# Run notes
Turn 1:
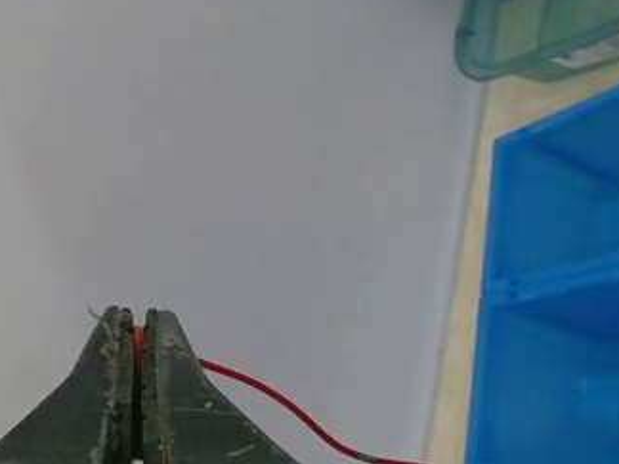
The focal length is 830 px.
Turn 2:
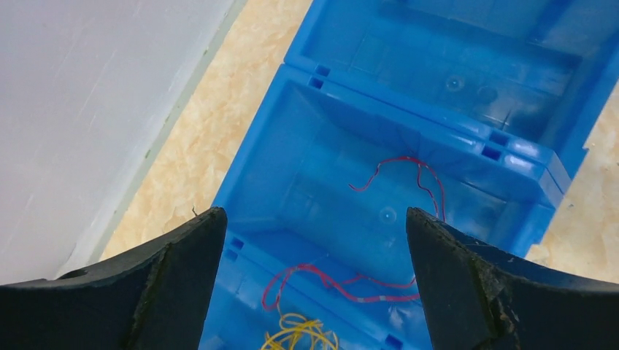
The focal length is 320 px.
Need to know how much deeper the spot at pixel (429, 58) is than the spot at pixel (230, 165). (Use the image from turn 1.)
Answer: 6.7 inches
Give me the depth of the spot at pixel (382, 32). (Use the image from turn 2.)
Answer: 13.8 inches
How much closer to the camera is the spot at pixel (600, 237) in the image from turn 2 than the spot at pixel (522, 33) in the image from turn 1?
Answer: 28.7 inches
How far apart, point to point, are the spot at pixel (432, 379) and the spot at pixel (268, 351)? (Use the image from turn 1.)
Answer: 7.7 inches
